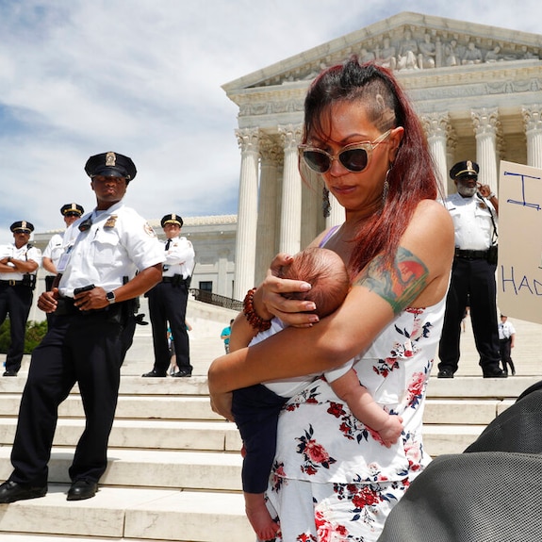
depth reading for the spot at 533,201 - 2.01 m
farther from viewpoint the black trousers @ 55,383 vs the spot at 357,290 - The black trousers @ 55,383
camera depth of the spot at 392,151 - 2.21 m
